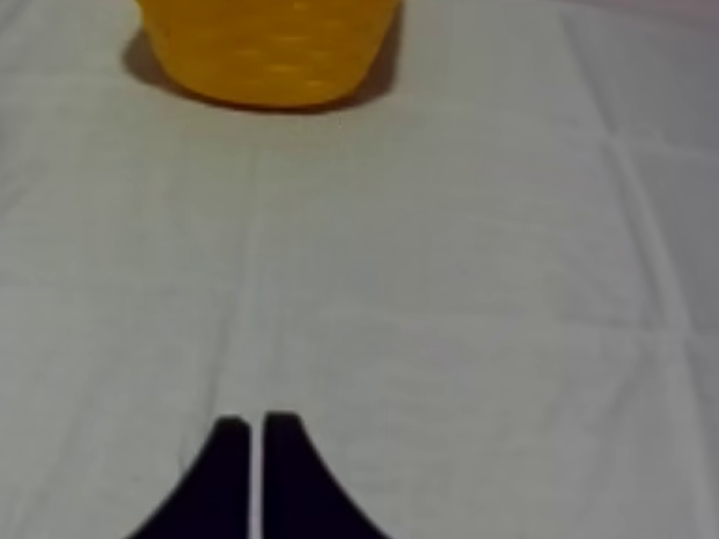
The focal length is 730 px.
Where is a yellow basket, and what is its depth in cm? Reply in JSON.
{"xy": [263, 51], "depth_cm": 40.3}
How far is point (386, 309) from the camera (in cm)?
33.8
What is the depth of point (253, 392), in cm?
30.4
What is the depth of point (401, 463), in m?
0.282
